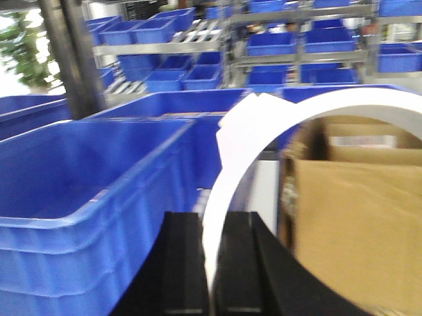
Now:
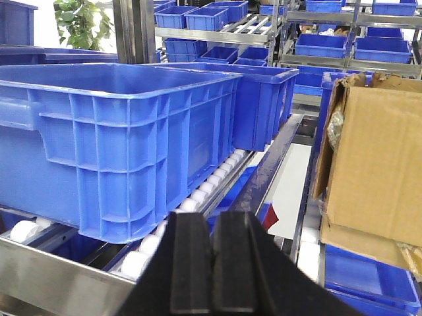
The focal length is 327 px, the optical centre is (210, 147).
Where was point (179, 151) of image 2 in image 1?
[139, 235]
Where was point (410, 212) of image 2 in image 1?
[374, 275]
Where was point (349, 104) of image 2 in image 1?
[299, 178]
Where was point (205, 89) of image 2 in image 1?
[157, 158]
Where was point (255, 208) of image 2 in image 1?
hidden
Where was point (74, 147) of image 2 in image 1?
[21, 275]
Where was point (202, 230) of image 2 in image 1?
on the gripper
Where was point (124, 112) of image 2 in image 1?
[69, 237]
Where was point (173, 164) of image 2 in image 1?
[135, 253]
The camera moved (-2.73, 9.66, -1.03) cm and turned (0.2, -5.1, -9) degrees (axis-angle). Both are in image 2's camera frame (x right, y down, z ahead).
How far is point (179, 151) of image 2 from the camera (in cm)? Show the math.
In image 1: (139, 235)
Lens distortion: small
Without the rotation = (139, 235) rotated by (-0.2, 5.1, 9) degrees = (156, 225)
Shift in y = 225 - 151 = 74 px
Pixels from centre = 225 - 147 = 78 px
Depth = (focal length · move down - pixels from centre · move ahead) / shift = (327 · 9.66 - 78 · (-1.03)) / 74 = (3158.82 - (-80.34)) / 74 = 3239.16 / 74 = 43.8 cm
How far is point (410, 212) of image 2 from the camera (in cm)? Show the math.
In image 1: (374, 275)
Lens distortion: small
Without the rotation = (374, 275) rotated by (-0.2, 5.1, 9) degrees = (389, 310)
Shift in y = 310 - 212 = 98 px
Pixels from centre = 310 - 147 = 163 px
Depth = (focal length · move down - pixels from centre · move ahead) / shift = (327 · 9.66 - 163 · (-1.03)) / 98 = (3158.82 - (-167.89)) / 98 = 3326.71 / 98 = 33.9 cm
